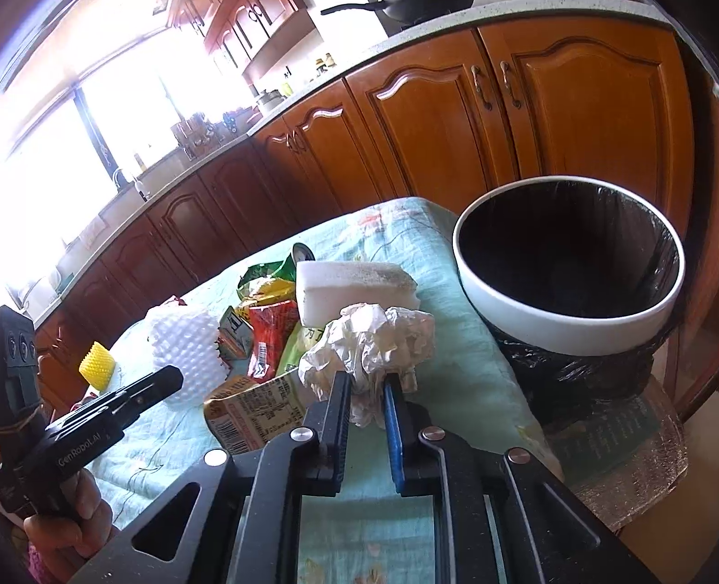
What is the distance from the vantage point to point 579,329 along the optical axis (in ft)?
0.370

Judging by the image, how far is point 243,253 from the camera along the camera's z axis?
4.890 ft

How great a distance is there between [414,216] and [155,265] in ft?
4.659

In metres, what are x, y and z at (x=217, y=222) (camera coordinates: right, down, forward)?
(-0.760, -0.381, 1.353)

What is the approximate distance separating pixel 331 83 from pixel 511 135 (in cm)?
57.7

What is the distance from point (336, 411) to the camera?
8.9 cm

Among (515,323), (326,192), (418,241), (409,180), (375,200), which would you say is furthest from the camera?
(326,192)

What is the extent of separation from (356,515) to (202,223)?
153.5 centimetres

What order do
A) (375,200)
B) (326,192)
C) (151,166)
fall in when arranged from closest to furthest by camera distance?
(375,200), (326,192), (151,166)

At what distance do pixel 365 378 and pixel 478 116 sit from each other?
2.184 feet

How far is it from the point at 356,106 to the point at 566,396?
0.898m

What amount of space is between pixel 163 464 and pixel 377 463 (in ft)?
0.708

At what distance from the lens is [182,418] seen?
8.73 inches

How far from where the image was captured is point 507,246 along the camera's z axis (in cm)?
25.6

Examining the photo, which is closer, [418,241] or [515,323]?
[515,323]

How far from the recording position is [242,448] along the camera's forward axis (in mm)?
134

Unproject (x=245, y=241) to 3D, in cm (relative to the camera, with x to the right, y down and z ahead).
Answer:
(-63.3, -28.7, 147.9)

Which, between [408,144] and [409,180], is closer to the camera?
[408,144]

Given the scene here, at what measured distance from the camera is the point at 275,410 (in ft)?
0.456

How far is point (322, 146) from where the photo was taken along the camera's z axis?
3.270 ft

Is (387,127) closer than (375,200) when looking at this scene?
Yes

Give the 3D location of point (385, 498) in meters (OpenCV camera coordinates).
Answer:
(0.012, 0.097, 0.108)

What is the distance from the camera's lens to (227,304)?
364 mm
